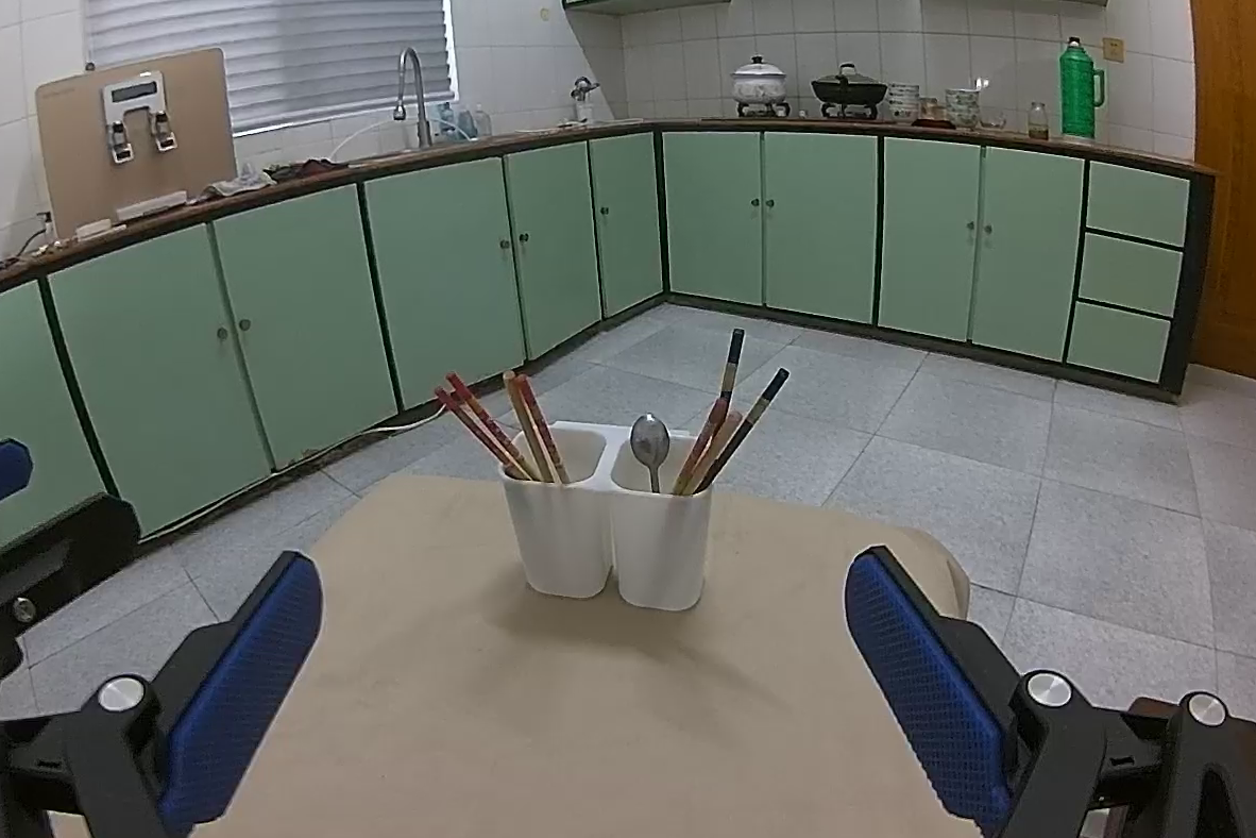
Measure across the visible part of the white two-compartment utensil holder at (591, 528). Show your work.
Physical span ≈ 14.3 cm
Edges: (508, 504), (709, 525)
Span in the image = √((709 - 508)² + (525 - 504)²) = 202 px
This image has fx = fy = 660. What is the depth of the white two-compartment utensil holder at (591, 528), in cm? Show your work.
Distance = focal length · physical span / span in the image = 660 · 14.3 / 202 = 46.7 cm
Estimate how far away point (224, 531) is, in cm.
145.0
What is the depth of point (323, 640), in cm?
45.8
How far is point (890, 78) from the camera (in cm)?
230.8
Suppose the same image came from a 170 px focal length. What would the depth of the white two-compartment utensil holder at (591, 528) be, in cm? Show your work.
Distance = focal length · physical span / span in the image = 170 · 14.3 / 202 = 12.0 cm
